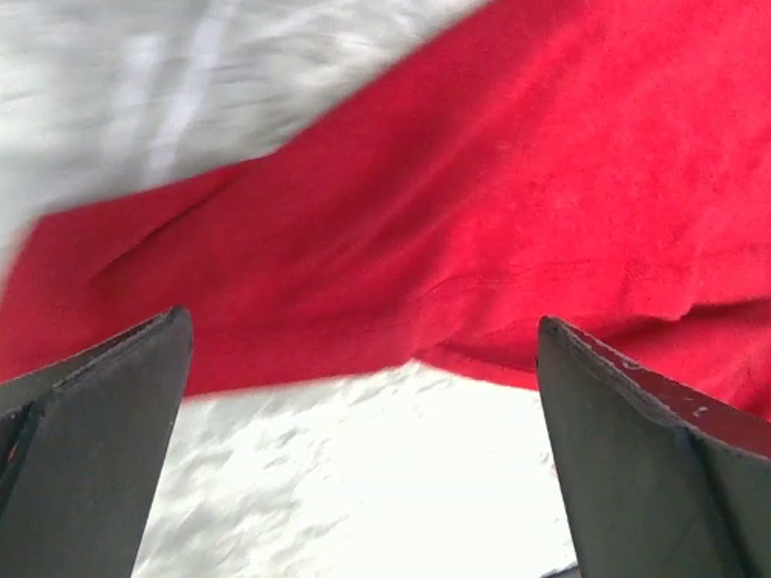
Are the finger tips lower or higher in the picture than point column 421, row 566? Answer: The finger tips are higher in the picture.
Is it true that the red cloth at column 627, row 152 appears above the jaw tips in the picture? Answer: Yes.
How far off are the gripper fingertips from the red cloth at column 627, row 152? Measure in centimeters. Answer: About 15.3 cm straight-line.
